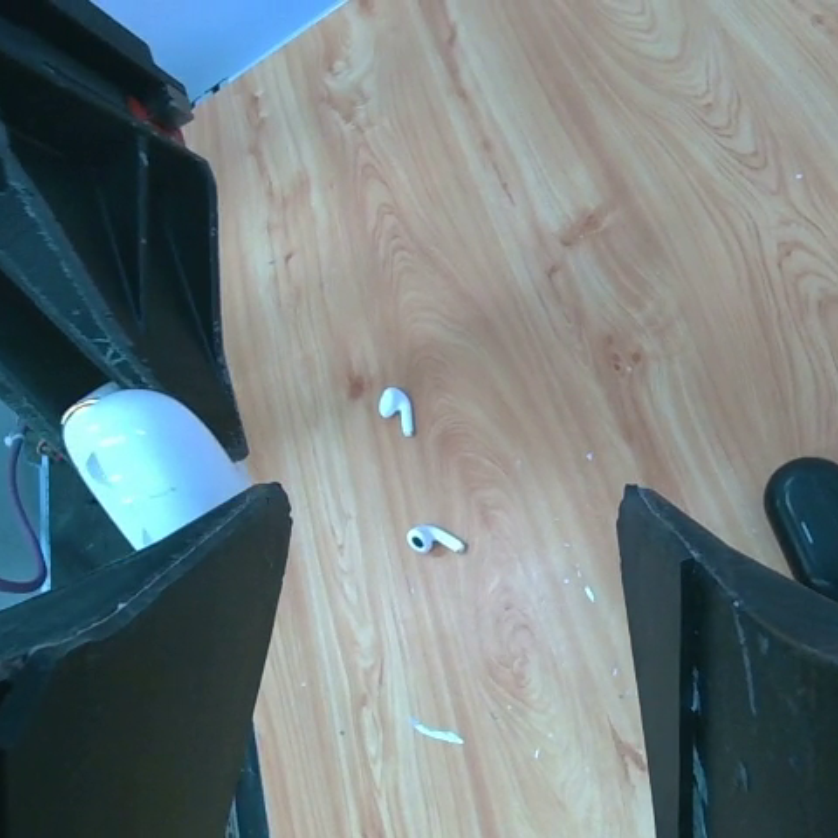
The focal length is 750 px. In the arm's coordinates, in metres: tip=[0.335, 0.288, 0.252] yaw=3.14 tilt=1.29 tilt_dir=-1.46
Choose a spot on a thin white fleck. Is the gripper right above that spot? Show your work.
Thin white fleck: at (428, 732)
Spot straight below the gripper: (660, 631)
Error right in the image ≈ -0.122 m
Error up in the image ≈ -0.044 m
Image right, in the arm's axes = (cos(yaw), sin(yaw)) = (cos(3.14), sin(3.14)) = (-1.000, 0.002)
Image up, in the arm's axes = (-sin(yaw), cos(yaw)) = (-0.002, -1.000)
Move = error right × image right + error up × image up = -0.122 × (-1.000, 0.002) + (-0.044) × (-0.002, -1.000) = (0.122, 0.044) m
New position = tip + move = (0.335, 0.288) + (0.122, 0.044) = (0.457, 0.332) m
Distance to move = √(0.122² + 0.044²) = 0.130 m
Lined up (within 0.02 m)? 0.130 ≥ 0.02, so no
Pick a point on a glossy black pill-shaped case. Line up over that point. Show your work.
Glossy black pill-shaped case: at (817, 510)
Spot straight below the gripper: (660, 631)
Error right in the image ≈ 0.076 m
Error up in the image ≈ 0.043 m
Image right, in the arm's axes = (cos(yaw), sin(yaw)) = (cos(3.14), sin(3.14)) = (-1.000, 0.002)
Image up, in the arm's axes = (-sin(yaw), cos(yaw)) = (-0.002, -1.000)
Move = error right × image right + error up × image up = 0.076 × (-1.000, 0.002) + 0.043 × (-0.002, -1.000) = (-0.076, -0.043) m
New position = tip + move = (0.335, 0.288) + (-0.076, -0.043) = (0.259, 0.245) m
Distance to move = √((-0.076)² + (-0.043)²) = 0.087 m
Lined up before moving (within 0.02 m)? 0.087 ≥ 0.02, so no
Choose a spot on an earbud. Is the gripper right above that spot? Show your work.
Earbud: at (428, 533)
Spot straight below the gripper: (660, 631)
Error right in the image ≈ -0.120 m
Error up in the image ≈ 0.058 m
Image right, in the arm's axes = (cos(yaw), sin(yaw)) = (cos(3.14), sin(3.14)) = (-1.000, 0.002)
Image up, in the arm's axes = (-sin(yaw), cos(yaw)) = (-0.002, -1.000)
Move = error right × image right + error up × image up = -0.120 × (-1.000, 0.002) + 0.058 × (-0.002, -1.000) = (0.120, -0.058) m
New position = tip + move = (0.335, 0.288) + (0.120, -0.058) = (0.455, 0.230) m
Distance to move = √(0.120² + (-0.058)²) = 0.133 m
Lined up (within 0.02 m)? 0.133 ≥ 0.02, so no
